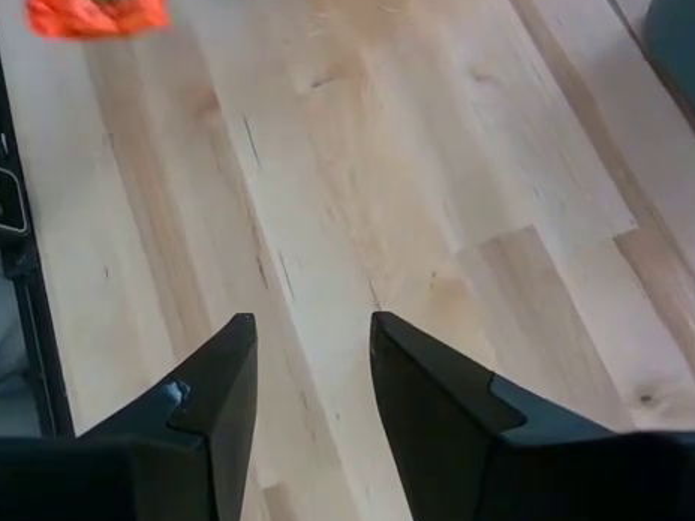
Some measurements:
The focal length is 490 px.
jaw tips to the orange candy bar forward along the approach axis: 17 cm
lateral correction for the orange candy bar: Left
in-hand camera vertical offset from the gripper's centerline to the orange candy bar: 8 cm up
